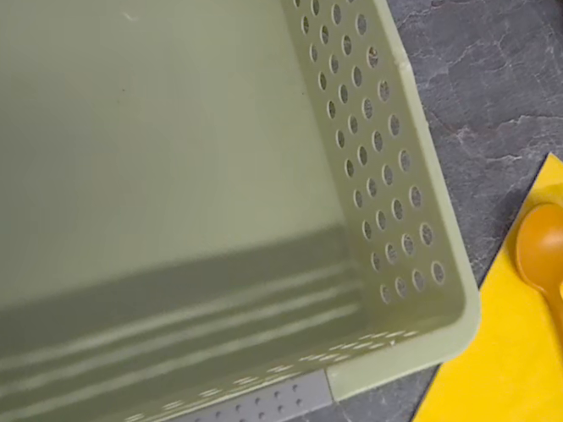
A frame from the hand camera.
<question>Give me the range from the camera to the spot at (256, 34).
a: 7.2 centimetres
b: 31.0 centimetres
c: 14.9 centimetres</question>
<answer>b</answer>
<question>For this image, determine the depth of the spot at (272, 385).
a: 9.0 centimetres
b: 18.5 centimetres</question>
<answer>b</answer>
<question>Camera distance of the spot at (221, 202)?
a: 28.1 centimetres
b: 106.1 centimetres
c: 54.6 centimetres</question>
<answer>a</answer>
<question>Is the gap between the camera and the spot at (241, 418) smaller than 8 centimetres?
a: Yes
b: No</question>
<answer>b</answer>
